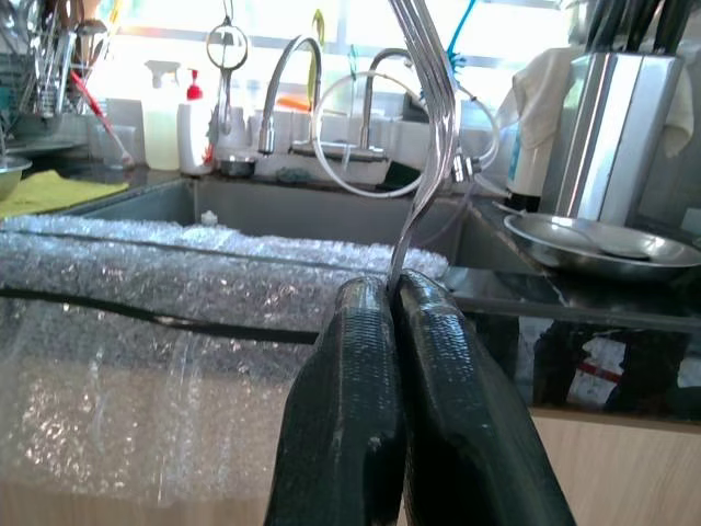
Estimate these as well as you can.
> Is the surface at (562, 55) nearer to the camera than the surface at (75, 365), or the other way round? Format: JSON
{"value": "surface at (75, 365)"}
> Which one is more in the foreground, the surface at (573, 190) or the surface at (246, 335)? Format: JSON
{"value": "surface at (246, 335)"}
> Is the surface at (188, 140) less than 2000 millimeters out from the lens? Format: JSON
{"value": true}
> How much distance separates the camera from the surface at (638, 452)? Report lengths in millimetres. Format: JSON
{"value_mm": 403}
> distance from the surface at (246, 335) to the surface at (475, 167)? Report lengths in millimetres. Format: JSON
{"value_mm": 480}
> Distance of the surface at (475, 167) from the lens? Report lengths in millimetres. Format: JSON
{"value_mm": 688}
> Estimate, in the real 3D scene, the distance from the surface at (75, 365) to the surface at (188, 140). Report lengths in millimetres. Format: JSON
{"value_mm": 538}
